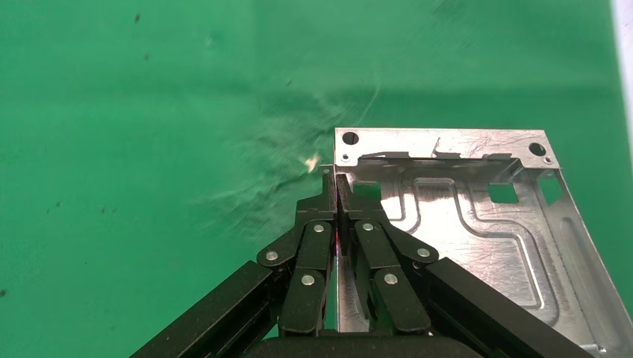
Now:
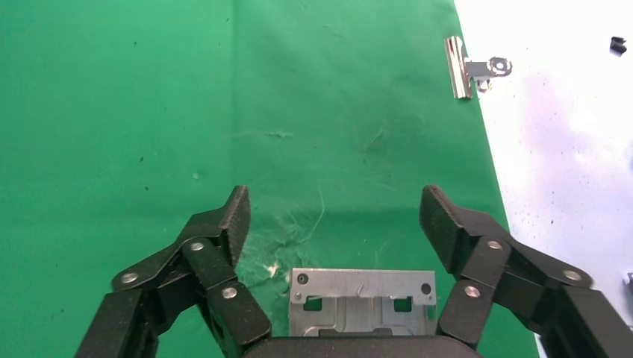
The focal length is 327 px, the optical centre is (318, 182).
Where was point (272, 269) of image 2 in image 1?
[311, 163]
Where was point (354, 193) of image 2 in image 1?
[419, 67]
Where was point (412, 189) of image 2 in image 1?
[498, 64]
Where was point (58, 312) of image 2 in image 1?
[54, 207]
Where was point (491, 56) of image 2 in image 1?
out of view
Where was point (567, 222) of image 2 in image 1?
out of view
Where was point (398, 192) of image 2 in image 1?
[480, 68]
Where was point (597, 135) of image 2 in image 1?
out of view
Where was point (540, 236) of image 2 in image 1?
out of view
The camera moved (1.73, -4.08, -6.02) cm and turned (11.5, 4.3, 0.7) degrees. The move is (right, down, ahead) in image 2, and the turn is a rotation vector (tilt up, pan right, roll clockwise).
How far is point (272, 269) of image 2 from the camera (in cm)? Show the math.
Same point in image 1: (311, 163)
Lens distortion: small
With the camera's turn undone = (311, 163) rotated by (-11.5, -4.3, -0.7) degrees = (286, 229)
Parallax in y = 229 - 269 = -40 px
Pixels from centre = 229 - 182 = 47 px
Depth = (focal length · move down - pixels from centre · move ahead) / parallax = (327 · (-4.08) - 47 · (-6.02)) / (-40) = (-1334.16 - (-282.94)) / (-40) = -1051.22 / (-40) = 26.3 cm
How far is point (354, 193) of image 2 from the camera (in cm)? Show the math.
Same point in image 1: (419, 67)
Lens distortion: small
With the camera's turn undone = (419, 67) rotated by (-11.5, -4.3, -0.7) degrees = (388, 137)
Parallax in y = 137 - 193 = -56 px
Pixels from centre = 137 - 182 = -45 px
Depth = (focal length · move down - pixels from centre · move ahead) / parallax = (327 · (-4.08) - (-45) · (-6.02)) / (-56) = (-1334.16 - 270.9) / (-56) = -1605.06 / (-56) = 28.7 cm
